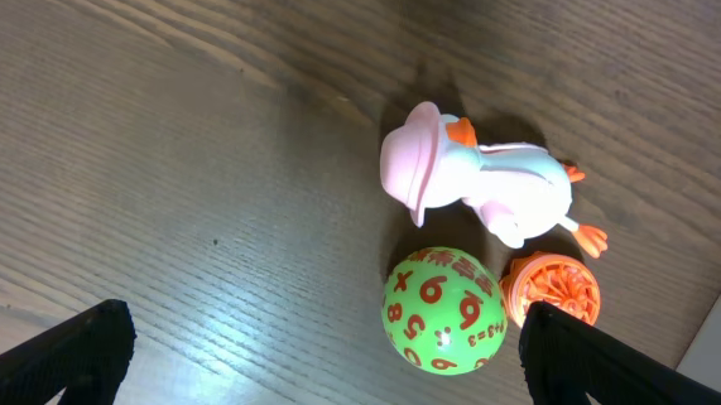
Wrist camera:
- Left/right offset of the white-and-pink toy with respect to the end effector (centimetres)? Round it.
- Right 10 cm
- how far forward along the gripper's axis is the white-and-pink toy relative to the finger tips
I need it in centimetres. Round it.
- ~12 cm
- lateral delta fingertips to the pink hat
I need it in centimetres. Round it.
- Right 5 cm
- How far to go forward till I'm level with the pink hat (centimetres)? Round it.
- ~13 cm
